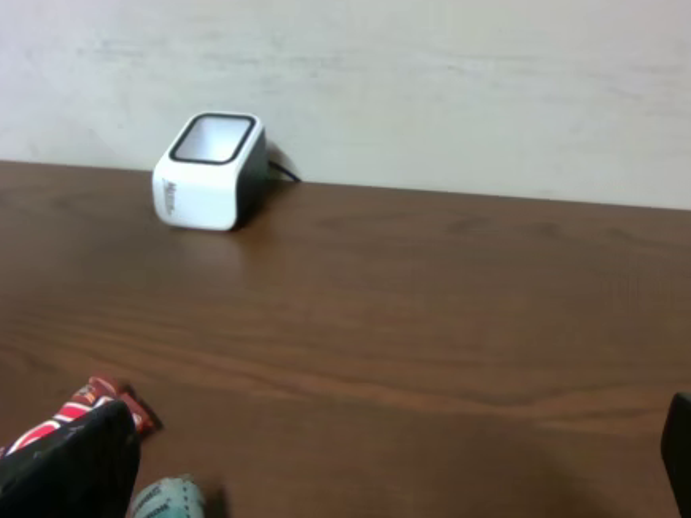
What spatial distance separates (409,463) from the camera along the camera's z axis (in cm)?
28.0

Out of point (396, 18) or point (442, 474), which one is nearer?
point (442, 474)

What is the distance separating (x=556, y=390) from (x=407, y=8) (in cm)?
39.1

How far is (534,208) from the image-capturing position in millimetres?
548

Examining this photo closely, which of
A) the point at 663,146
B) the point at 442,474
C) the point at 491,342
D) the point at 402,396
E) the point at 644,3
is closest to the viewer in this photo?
the point at 442,474

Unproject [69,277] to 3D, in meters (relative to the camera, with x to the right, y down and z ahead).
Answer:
(-0.232, 0.015, 0.457)

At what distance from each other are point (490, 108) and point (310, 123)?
0.200 m

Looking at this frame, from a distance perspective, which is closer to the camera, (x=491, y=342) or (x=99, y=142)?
(x=491, y=342)

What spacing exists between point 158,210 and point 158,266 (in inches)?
3.15

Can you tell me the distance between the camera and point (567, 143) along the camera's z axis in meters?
0.536

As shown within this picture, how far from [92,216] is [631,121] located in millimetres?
568

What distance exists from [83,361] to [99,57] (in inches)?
15.65

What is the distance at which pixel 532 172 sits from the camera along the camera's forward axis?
560 mm

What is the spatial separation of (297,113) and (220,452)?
400 mm

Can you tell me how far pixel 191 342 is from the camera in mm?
377

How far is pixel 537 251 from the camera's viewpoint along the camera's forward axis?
0.471m

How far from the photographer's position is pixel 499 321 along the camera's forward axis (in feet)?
1.256

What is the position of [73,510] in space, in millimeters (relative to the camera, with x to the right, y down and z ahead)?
(-39, 37, 79)

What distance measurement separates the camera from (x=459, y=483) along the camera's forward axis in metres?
0.267

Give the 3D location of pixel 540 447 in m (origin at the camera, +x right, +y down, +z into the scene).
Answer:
(0.112, 0.107, 0.284)

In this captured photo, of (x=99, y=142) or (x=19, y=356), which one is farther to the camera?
(x=99, y=142)

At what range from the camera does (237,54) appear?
57.0 centimetres

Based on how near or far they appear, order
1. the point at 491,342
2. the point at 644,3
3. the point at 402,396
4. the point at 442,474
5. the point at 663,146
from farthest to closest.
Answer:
the point at 663,146 > the point at 644,3 > the point at 491,342 > the point at 402,396 > the point at 442,474
